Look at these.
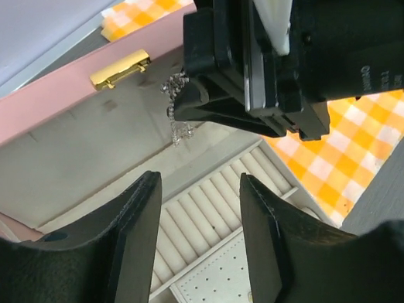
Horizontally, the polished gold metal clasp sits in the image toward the left.
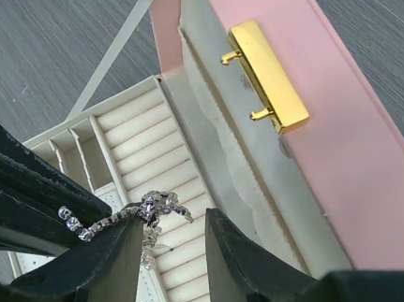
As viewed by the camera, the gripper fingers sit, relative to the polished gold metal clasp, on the left.
